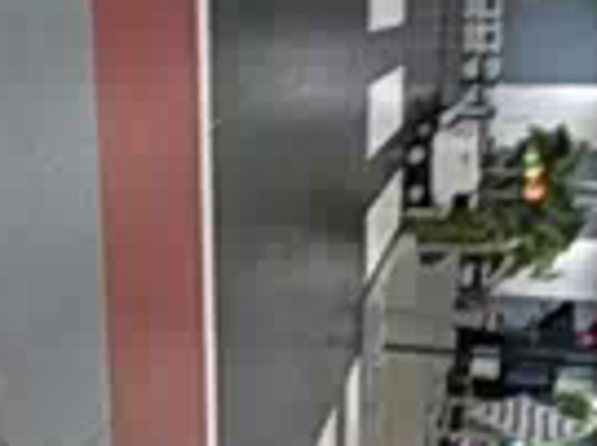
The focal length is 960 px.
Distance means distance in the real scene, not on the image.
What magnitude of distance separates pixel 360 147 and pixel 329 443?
2.027 metres

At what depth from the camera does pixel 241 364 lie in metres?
4.087

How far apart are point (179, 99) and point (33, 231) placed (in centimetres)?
110.5

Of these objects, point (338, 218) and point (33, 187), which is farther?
point (338, 218)

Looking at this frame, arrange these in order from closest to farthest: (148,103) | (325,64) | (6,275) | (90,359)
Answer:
(6,275), (90,359), (148,103), (325,64)

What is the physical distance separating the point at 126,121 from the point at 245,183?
1.270 meters

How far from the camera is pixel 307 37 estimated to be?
5004mm

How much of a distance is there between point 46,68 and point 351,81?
13.950ft

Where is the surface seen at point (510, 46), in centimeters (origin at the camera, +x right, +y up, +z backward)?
(304.2, 255.7, -1384.0)

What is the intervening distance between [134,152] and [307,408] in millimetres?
2876

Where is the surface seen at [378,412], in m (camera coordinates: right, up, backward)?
(0.624, -1.511, -7.737)

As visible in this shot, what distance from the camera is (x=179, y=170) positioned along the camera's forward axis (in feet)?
10.553

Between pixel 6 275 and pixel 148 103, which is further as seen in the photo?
pixel 148 103

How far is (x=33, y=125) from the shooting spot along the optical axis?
216.1 cm

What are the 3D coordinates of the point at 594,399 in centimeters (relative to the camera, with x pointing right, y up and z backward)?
(354.2, -211.9, -1170.7)

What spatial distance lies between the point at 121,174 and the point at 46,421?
788 millimetres

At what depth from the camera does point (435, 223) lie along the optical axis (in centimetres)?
923.0

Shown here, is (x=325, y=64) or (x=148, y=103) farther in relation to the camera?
(x=325, y=64)

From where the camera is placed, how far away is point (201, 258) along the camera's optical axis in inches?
137.86

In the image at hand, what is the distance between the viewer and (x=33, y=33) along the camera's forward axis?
213.6cm

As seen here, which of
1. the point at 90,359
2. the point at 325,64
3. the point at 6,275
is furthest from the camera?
the point at 325,64

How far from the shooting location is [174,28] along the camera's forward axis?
312.1cm

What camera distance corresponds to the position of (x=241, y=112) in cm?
391.8
